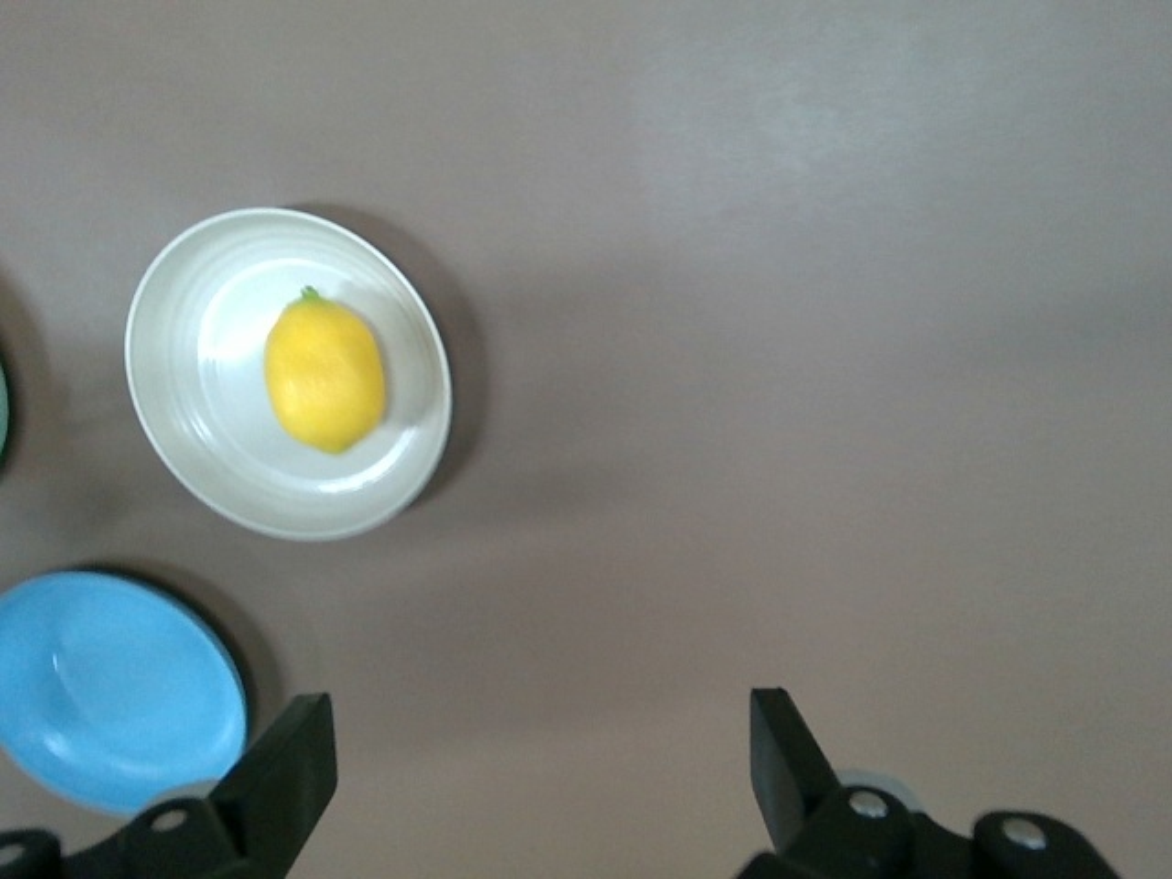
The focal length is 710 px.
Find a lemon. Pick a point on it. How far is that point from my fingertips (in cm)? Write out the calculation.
Where the fingertips would meet: pixel (543, 700), depth ≈ 16.4 cm
Lemon: pixel (323, 365), depth ≈ 37.0 cm
Forward = object depth − fingertip depth = 37.0 − 16.4 = 20.6 cm
Right of the fingertips ≈ -12.9 cm
Down from the fingertips ≈ -10.0 cm
Total distance = √(forward² + right² + down²) = √(20.6² + (-12.9)² + (-10.0)²) = 26.3 cm
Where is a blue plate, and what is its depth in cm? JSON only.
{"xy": [123, 713], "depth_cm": 51.0}
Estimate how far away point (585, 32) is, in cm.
37.5
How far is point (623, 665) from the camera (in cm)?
48.1
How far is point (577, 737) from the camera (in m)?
0.501
